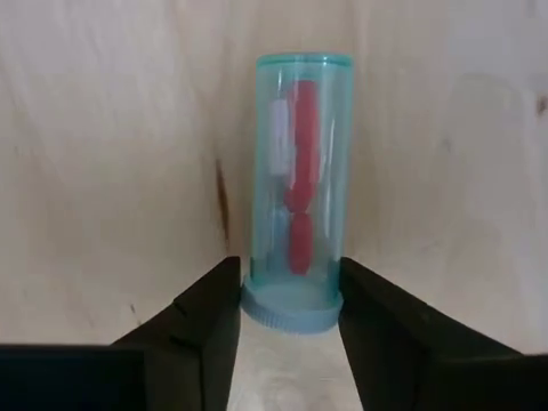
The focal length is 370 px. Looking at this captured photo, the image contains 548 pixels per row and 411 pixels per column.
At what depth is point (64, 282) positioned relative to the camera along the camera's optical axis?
0.113 metres

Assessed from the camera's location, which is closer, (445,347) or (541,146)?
(445,347)

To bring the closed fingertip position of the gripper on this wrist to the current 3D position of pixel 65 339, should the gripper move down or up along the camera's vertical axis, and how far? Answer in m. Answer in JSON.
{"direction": "down", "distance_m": 0.025}

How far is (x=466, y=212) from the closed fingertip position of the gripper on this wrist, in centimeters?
5.6

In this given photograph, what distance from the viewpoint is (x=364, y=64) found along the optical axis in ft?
0.321

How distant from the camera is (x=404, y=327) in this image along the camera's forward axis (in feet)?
0.221

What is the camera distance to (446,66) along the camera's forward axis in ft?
0.323

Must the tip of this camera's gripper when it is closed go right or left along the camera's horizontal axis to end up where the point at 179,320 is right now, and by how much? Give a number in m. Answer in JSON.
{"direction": "left", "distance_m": 0.020}

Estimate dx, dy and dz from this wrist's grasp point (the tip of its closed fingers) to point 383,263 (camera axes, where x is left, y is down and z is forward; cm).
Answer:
(-3.0, -0.3, 0.5)

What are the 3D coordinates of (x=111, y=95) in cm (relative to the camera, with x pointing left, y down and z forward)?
(4.5, -3.0, 9.8)

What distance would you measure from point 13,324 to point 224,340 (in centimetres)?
8.9

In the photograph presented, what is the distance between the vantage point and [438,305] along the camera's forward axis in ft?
0.393

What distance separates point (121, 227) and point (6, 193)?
0.036 metres

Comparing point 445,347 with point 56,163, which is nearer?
point 445,347

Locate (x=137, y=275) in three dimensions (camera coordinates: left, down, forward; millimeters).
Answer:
(43, 22, 113)

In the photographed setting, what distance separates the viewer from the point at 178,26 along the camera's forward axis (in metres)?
0.094

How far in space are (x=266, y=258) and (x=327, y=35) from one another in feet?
0.196

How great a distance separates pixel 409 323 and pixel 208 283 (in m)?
0.042

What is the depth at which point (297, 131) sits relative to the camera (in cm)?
9.4

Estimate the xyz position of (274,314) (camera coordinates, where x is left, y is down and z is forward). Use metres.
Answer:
(0.000, 0.028, 0.094)

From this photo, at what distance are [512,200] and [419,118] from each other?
0.037 m

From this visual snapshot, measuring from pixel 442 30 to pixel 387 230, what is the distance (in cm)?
5.5

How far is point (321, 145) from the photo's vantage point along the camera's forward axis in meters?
0.095

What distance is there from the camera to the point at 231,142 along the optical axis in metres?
0.103

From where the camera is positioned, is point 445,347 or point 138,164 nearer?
point 445,347
